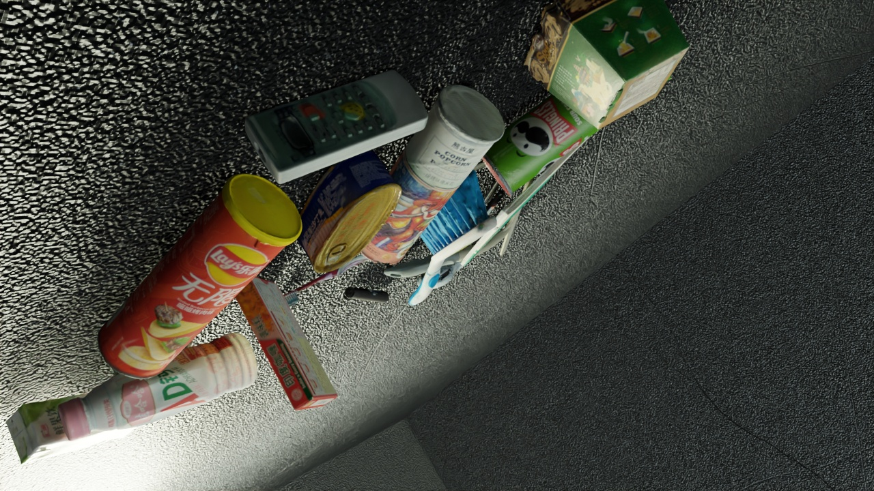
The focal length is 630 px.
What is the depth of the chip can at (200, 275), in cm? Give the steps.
Edge pixels: (107, 363), (282, 189)
Actual span across the view ≈ 21.4 cm
Apparent span = √((282 - 107)² + (363 - 189)²) = 247 px
Distance from the camera = focal length · actual span / apparent span = 630 · 21.4 / 247 = 54.6 cm
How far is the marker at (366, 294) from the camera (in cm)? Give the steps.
Edge pixels: (343, 292), (389, 297)
Actual span across the view ≈ 7.1 cm
Apparent span = √((389 - 343)² + (297 - 292)²) = 46 px
Distance from the camera = focal length · actual span / apparent span = 630 · 7.1 / 46 = 97.2 cm
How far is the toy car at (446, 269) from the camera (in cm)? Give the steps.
Edge pixels: (417, 286), (470, 244)
Actual span across the view ≈ 11.8 cm
Apparent span = √((470 - 417)² + (286 - 244)²) = 68 px
Distance from the camera = focal length · actual span / apparent span = 630 · 11.8 / 68 = 109.3 cm
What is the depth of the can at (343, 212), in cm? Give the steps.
Edge pixels: (382, 162), (308, 258)
Actual span across the view ≈ 12.3 cm
Apparent span = √((382 - 308)² + (258 - 162)²) = 121 px
Distance from the camera = focal length · actual span / apparent span = 630 · 12.3 / 121 = 64.0 cm
